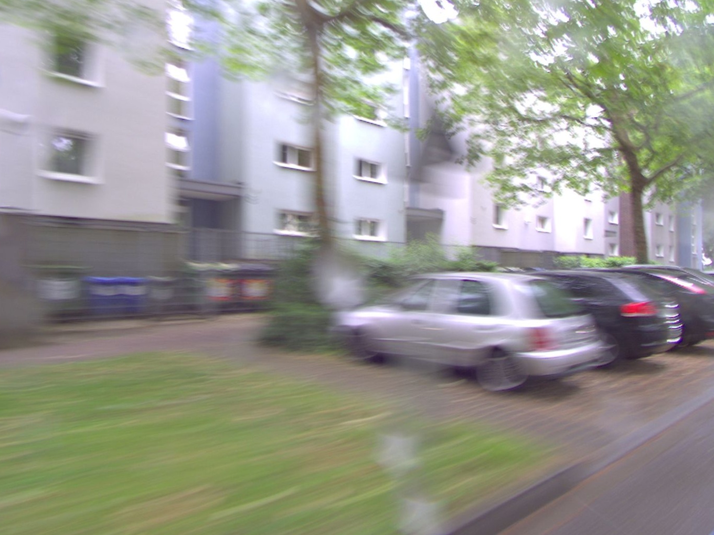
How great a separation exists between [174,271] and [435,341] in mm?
10100

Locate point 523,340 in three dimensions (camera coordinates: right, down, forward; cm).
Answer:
(191, 81, 617)

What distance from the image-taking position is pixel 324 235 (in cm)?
967

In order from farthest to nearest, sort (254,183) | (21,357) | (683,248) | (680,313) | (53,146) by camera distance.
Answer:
(683,248) → (254,183) → (53,146) → (680,313) → (21,357)

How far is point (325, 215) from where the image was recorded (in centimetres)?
916

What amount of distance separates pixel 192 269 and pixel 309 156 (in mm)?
6162

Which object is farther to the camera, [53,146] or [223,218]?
[223,218]

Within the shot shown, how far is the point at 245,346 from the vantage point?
856 centimetres

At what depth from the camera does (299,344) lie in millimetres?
8307

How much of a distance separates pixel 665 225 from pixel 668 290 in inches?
1842

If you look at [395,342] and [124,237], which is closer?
[395,342]

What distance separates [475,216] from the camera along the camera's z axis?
1123 inches

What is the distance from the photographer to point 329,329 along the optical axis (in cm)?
874

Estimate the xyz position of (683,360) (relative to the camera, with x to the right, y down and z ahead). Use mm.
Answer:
(5136, 1409, 8643)

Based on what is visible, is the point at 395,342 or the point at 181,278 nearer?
the point at 395,342

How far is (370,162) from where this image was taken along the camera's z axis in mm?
27651

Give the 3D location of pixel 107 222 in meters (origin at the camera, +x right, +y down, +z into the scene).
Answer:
(-6.64, -1.14, 13.41)

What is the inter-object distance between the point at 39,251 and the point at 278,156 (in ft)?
35.4

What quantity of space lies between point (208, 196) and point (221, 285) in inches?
281

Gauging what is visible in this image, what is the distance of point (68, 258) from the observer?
10652 millimetres

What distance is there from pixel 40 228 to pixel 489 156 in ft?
77.1

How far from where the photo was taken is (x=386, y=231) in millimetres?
25706

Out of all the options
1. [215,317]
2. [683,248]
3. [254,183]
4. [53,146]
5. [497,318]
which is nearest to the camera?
[497,318]
